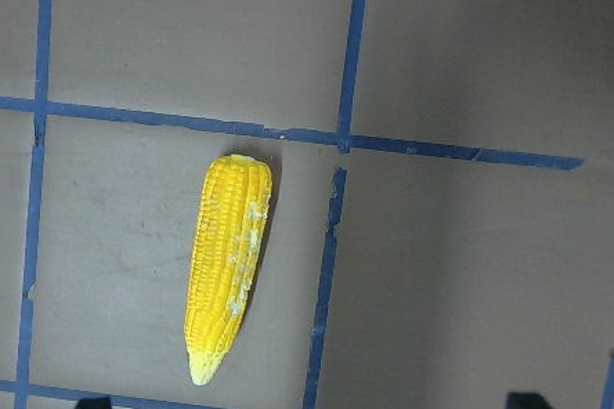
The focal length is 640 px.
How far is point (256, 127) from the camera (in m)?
0.50
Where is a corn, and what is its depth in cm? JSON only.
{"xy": [233, 212], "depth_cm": 46.4}
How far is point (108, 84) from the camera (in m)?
0.50
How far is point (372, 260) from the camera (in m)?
0.51
